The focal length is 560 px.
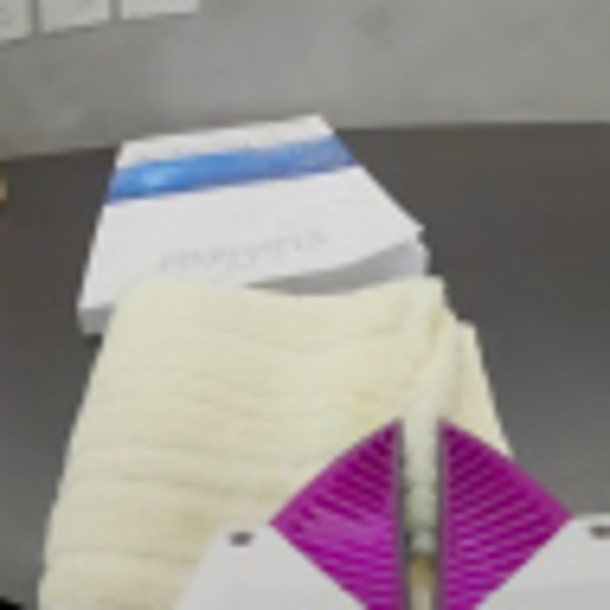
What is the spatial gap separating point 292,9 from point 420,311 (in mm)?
456

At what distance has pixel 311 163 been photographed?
0.464 meters

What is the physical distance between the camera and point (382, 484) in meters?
0.093

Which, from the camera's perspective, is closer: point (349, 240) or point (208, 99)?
point (349, 240)

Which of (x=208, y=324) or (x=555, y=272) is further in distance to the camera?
(x=555, y=272)

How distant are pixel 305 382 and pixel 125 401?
0.239 feet

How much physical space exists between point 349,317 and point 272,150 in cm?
29.3

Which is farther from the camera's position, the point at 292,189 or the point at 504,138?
the point at 504,138

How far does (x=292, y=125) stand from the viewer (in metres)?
0.554

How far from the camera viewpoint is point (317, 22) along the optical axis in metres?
0.538

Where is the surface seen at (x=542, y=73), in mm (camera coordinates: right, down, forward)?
(271, -264, 567)

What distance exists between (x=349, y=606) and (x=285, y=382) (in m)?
0.167

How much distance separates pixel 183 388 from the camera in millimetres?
217

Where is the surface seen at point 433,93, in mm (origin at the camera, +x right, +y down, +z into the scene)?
(140, -235, 582)

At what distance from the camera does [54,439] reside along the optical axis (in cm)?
25.5

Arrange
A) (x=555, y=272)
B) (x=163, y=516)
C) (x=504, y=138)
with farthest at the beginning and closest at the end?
1. (x=504, y=138)
2. (x=555, y=272)
3. (x=163, y=516)

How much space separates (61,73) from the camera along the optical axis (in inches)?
21.97

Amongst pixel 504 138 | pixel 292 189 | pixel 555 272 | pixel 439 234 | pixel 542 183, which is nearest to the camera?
pixel 555 272

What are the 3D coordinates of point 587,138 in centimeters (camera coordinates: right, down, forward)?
(31.4, -18.2, 55.2)

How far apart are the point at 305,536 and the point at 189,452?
0.123 meters

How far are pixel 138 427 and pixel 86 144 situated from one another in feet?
1.660

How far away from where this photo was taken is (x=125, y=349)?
9.17 inches

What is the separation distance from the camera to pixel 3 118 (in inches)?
22.92
